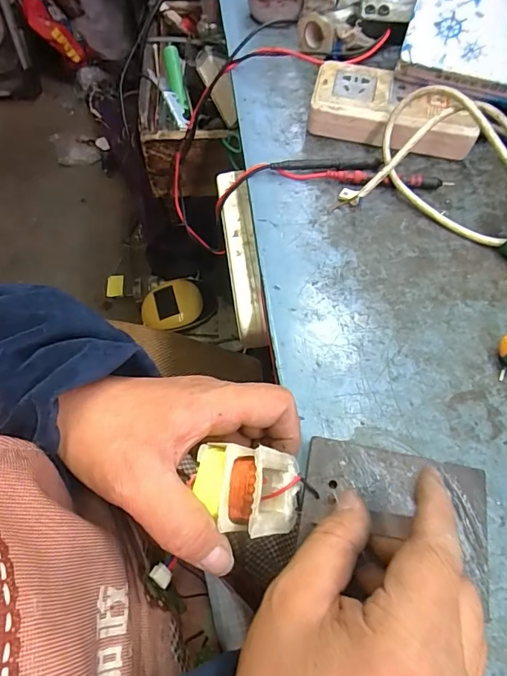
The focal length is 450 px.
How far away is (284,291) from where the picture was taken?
13.42 inches

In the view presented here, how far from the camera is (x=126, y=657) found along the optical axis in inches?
8.68

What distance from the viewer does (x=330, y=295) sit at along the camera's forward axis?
1.115 feet

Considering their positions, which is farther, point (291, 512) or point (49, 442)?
point (291, 512)

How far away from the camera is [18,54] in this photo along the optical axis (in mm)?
1720

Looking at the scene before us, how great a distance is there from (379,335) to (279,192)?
0.157 m

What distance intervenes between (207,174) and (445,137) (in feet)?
1.010

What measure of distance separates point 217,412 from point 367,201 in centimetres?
24.3

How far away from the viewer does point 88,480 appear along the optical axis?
219 mm

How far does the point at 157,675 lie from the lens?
0.783ft

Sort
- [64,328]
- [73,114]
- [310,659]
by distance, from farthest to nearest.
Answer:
[73,114], [64,328], [310,659]

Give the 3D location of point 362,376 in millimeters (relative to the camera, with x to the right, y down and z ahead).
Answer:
(76, 27, 310)

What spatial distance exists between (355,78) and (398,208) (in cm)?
13.2

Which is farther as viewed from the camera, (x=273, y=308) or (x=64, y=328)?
(x=273, y=308)

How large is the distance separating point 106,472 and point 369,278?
23.8cm

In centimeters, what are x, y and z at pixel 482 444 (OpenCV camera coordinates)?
(14.9, 6.9, 29.0)

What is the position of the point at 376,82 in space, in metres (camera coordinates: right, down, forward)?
(0.111, -0.231, 0.404)

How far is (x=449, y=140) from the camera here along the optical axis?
0.391 m

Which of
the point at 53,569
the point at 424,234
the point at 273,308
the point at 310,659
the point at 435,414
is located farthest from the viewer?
the point at 424,234

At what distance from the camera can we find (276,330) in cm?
32.5

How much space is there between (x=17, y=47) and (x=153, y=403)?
205.9 centimetres

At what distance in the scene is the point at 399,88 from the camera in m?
0.409
